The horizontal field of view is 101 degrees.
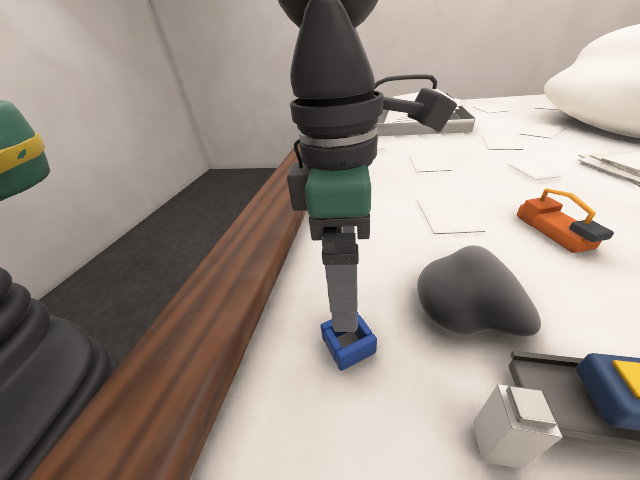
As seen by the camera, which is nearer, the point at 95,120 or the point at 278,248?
the point at 278,248

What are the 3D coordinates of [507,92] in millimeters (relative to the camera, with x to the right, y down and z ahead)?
(1497, -1178, 2102)

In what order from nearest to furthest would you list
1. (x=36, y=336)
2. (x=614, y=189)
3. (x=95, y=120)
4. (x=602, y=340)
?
(x=602, y=340), (x=36, y=336), (x=614, y=189), (x=95, y=120)

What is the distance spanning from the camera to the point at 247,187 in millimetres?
2531

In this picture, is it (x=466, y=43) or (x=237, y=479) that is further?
(x=466, y=43)

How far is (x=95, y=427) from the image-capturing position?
23.5 centimetres

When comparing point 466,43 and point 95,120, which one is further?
point 466,43

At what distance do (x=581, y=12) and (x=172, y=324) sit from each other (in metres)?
2.916

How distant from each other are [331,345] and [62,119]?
2.246 metres

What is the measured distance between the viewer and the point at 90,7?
1750 mm

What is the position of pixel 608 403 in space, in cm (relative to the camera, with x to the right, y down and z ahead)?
(22.8, 12.9, 20.8)

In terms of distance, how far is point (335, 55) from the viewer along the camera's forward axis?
15.3 centimetres

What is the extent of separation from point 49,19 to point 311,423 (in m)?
2.503

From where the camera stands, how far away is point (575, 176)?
604 mm

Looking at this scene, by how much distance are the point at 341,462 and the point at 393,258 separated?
0.938ft

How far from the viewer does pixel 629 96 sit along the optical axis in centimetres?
69.5

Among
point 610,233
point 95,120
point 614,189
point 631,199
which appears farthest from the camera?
point 95,120

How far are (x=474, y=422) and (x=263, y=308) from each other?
0.870 feet

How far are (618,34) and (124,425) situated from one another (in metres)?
1.488

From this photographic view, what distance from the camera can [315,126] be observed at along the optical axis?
7.13 inches

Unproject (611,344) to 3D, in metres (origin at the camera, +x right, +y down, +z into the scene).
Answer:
(0.326, 0.117, 0.294)

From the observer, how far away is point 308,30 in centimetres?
14.8

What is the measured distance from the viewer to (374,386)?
28.3cm
